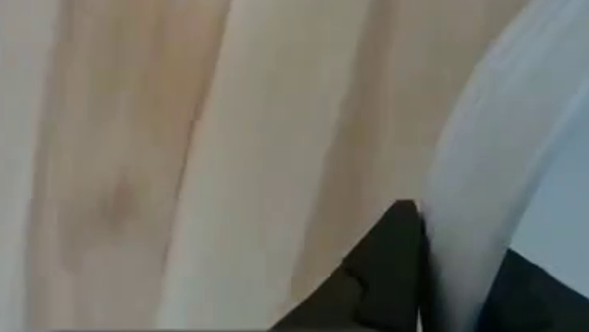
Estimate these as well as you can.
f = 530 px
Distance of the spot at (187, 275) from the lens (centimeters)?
18.7 cm
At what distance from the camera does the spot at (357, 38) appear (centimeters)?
17.3 cm
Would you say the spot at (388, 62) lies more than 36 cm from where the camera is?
no
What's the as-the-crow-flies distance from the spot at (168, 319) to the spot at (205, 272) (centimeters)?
2.1 cm
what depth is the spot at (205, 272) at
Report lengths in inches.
7.4 in
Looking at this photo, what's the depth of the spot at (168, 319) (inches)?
7.5 in
